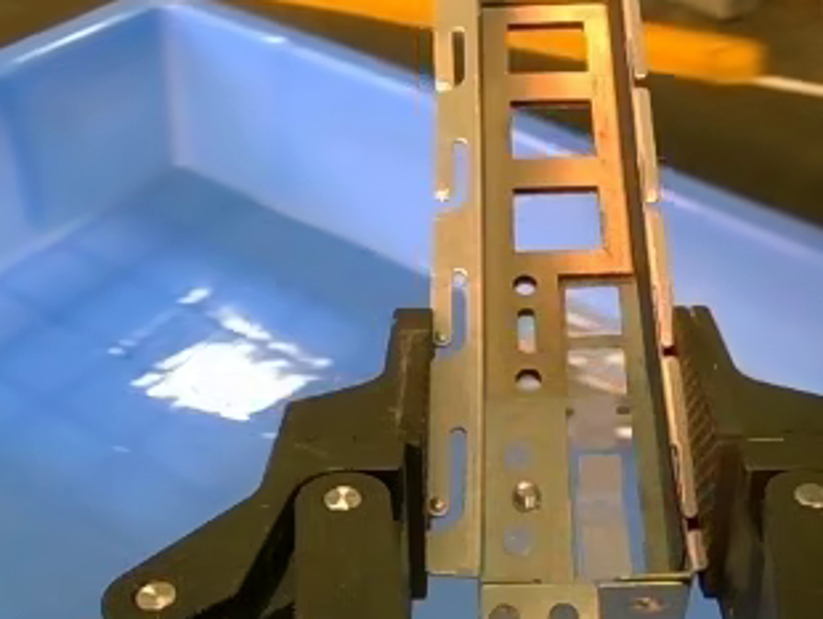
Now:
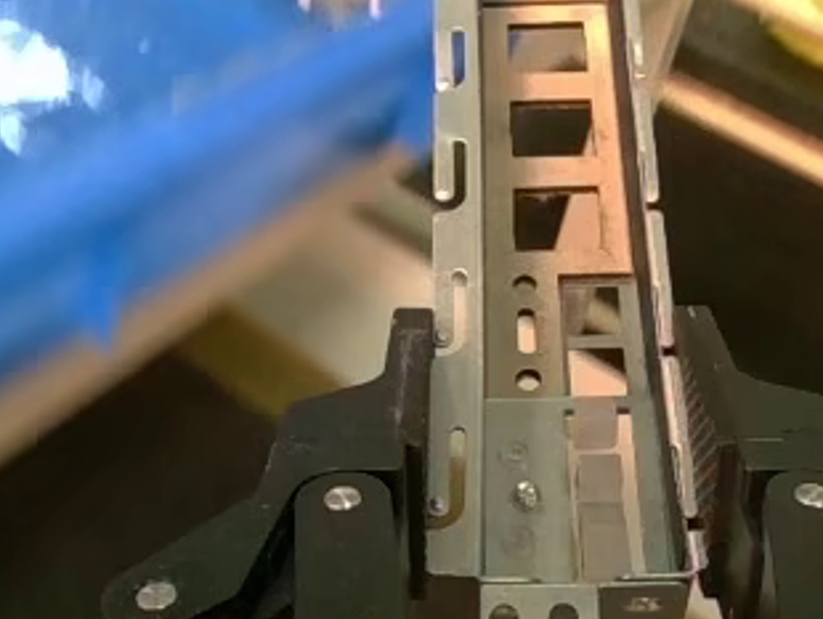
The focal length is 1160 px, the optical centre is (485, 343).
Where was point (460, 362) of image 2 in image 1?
moved
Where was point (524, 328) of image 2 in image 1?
moved
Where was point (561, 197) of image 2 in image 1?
moved
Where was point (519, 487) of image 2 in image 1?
moved
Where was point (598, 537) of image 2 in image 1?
moved
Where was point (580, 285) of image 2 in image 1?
moved
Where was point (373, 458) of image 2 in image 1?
on the gripper
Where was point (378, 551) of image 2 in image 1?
on the gripper
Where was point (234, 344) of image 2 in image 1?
out of view
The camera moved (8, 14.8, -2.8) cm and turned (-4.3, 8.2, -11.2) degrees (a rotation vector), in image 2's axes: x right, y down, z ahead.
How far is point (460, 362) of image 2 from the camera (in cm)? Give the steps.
Same point in image 1: it moved, so can't triangulate
Depth by eye ≈ 16.5 cm
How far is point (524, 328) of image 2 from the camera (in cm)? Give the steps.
Same point in image 1: it moved, so can't triangulate
Depth by eye ≈ 17.1 cm
